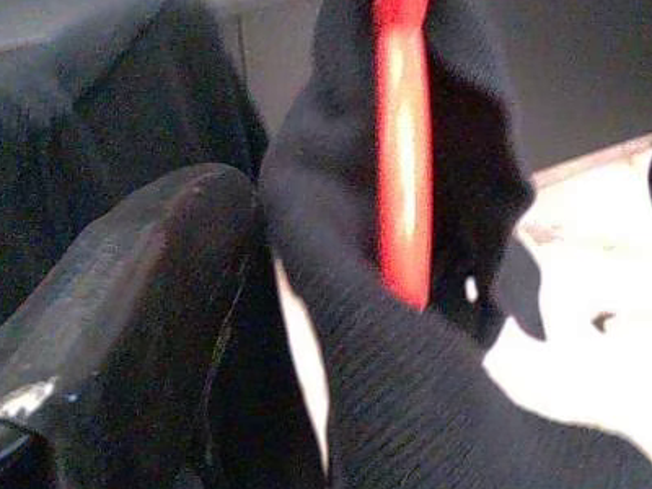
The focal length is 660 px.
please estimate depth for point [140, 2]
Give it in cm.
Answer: 15.0
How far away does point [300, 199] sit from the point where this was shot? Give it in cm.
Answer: 10.6
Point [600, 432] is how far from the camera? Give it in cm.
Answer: 9.5
